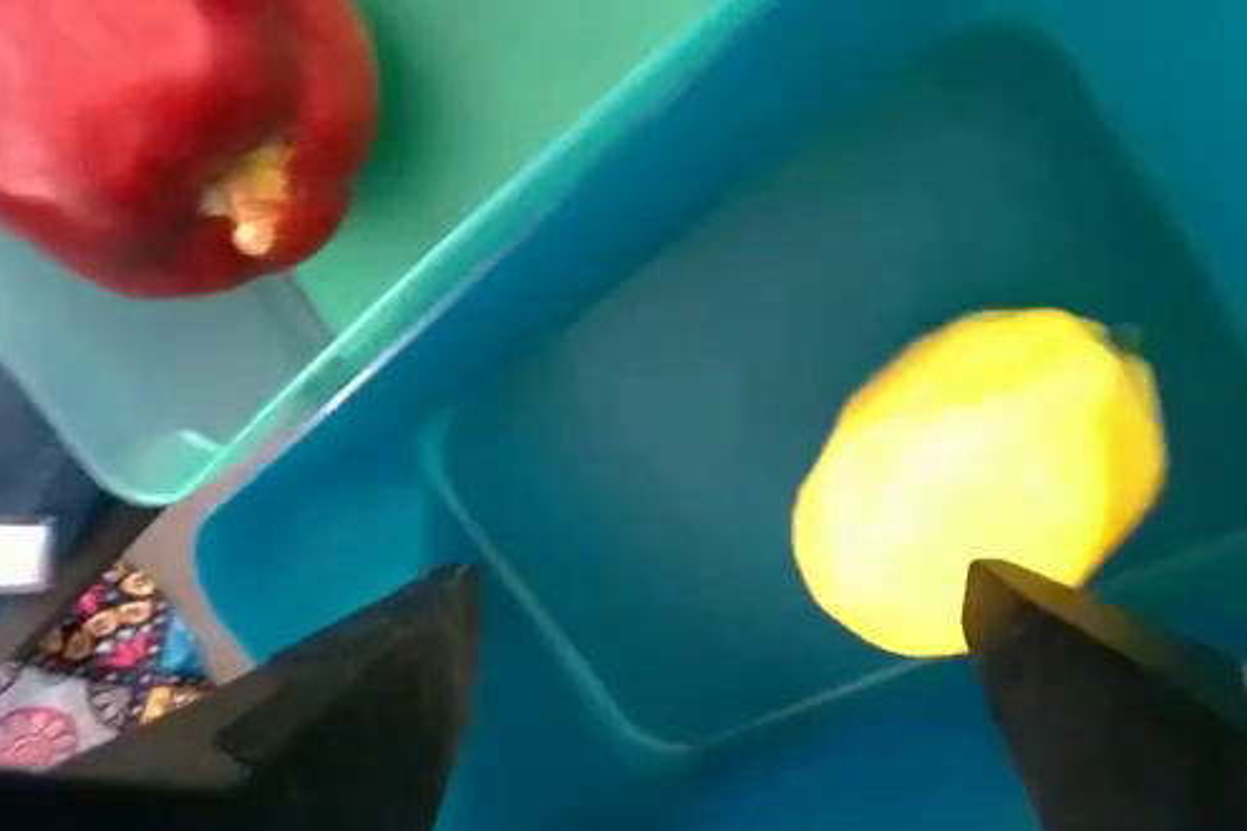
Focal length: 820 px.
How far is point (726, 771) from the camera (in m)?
0.21
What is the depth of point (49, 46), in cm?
12.2
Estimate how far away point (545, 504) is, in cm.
21.1
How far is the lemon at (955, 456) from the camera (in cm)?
13.0
